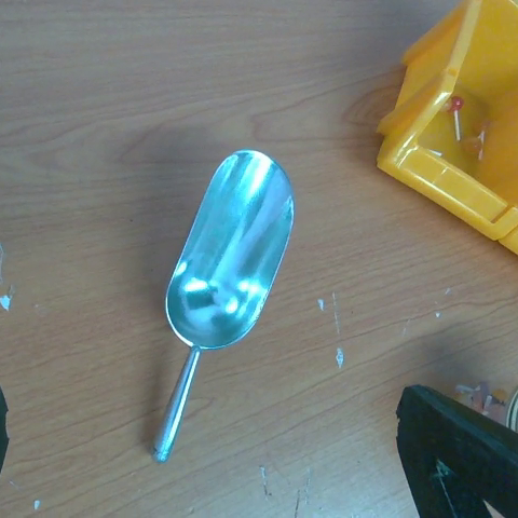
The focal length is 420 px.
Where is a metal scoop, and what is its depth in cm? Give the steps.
Position in the image: (230, 259)
Opposite edges: (153, 450), (270, 158)
Apparent span = √((270 − 153)² + (450 − 158)²) = 315 px
Real span ≈ 17.7 cm
Depth = focal length × real span ÷ apparent span = 420 × 17.7 ÷ 315 = 23.6 cm
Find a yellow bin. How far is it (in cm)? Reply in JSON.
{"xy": [485, 56], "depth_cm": 38.1}
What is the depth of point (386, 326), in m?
0.314
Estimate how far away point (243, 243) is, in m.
0.240
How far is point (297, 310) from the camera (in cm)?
29.4
